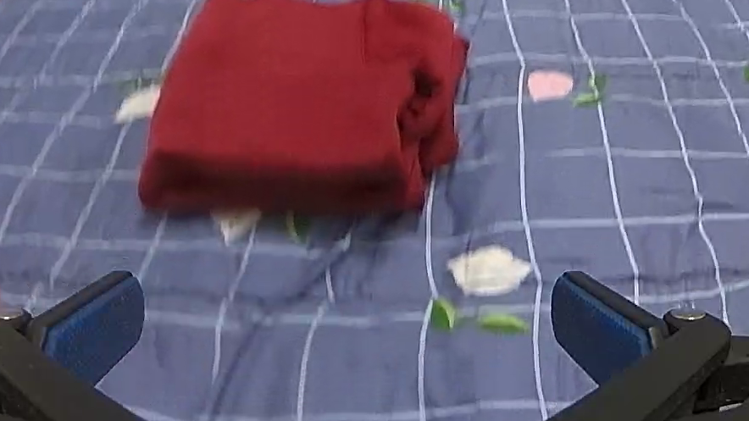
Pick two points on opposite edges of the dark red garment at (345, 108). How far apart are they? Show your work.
Physical span ≈ 21.1 cm
Edges: (160, 96), (453, 115)
Span in pixels = √((453 − 160)² + (115 − 96)²) = 294 px
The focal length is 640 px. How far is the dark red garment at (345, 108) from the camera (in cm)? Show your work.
Depth = focal length × physical span ÷ span in pixels = 640 × 21.1 ÷ 294 = 45.9 cm
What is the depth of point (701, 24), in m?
0.593
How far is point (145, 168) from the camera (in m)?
0.411
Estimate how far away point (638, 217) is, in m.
0.410
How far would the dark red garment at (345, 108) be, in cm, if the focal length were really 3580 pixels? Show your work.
Depth = focal length × physical span ÷ span in pixels = 3580 × 21.1 ÷ 294 = 256.9 cm
